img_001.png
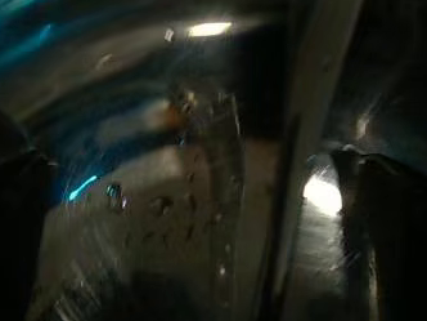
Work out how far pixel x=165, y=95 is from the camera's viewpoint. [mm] 118 millimeters
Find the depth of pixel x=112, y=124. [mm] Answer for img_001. 119 millimeters
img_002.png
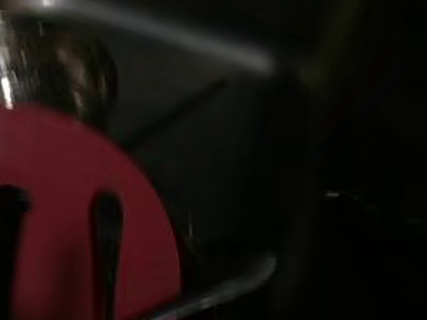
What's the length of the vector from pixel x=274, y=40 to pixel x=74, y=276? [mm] 295 millimeters
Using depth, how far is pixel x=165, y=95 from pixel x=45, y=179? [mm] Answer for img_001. 41 millimeters
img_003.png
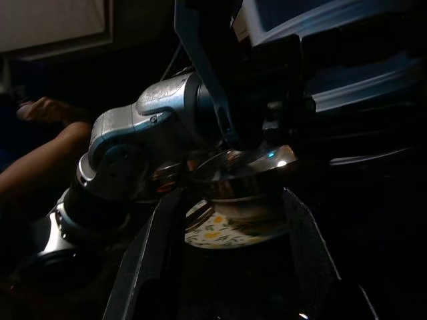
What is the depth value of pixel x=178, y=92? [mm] 180 millimeters
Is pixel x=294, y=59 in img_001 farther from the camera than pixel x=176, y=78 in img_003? no
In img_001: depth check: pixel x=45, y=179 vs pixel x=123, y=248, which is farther pixel x=123, y=248
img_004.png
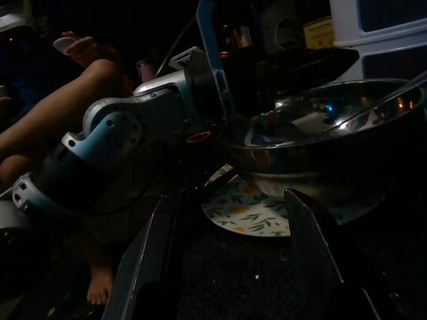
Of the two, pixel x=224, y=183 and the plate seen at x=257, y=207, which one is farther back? pixel x=224, y=183
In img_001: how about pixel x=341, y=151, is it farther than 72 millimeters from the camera yes
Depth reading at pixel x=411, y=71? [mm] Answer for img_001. 108 millimeters
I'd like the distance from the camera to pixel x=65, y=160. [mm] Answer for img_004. 212 millimeters
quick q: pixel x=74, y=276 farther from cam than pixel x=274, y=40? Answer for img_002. no
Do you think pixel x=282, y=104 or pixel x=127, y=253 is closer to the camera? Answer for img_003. pixel x=127, y=253
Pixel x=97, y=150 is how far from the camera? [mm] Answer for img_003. 213 millimeters
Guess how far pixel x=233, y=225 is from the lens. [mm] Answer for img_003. 331 millimeters
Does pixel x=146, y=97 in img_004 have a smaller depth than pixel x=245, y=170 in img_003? yes
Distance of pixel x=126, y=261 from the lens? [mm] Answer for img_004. 71 millimeters
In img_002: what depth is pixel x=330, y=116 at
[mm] 458 millimeters
